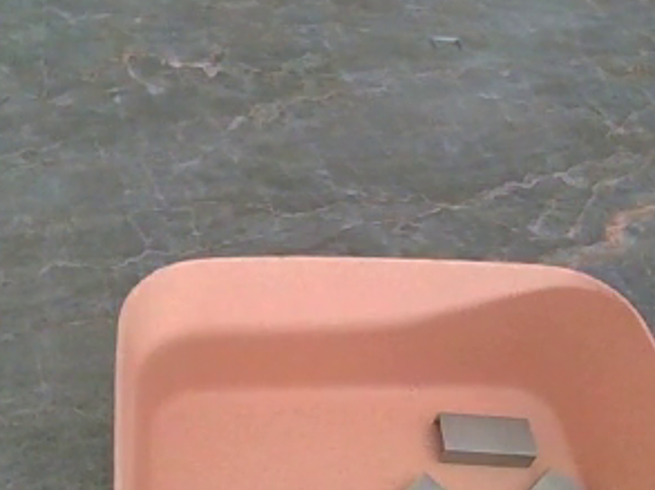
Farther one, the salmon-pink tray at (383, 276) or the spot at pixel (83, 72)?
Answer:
the spot at pixel (83, 72)
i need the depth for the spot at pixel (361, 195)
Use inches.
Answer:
The depth is 12.1 in.
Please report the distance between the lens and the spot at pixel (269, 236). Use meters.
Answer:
Somewhere near 0.284 m.
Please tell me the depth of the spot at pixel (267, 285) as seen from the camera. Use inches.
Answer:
That's 8.6 in.
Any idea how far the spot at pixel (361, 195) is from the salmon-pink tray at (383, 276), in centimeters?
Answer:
About 8.7 cm.
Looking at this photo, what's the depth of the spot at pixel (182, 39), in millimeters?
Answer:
I'd say 356 mm.
